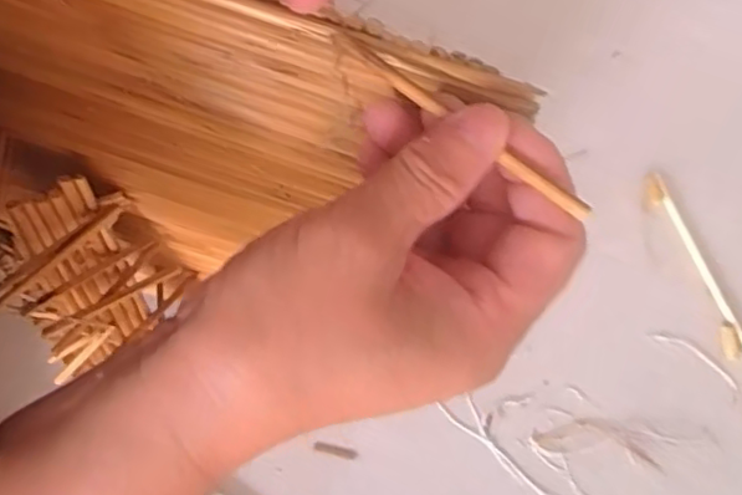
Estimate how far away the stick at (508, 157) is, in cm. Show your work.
Edge pixels: (344, 35), (590, 216)
Actual span ≈ 8.7 cm
Apparent span = √((590 − 344)² + (216 − 35)²) = 305 px
Focal length ≈ 730 px
Distance = focal length × actual span ÷ apparent span = 730 × 8.7 ÷ 305 = 20.8 cm
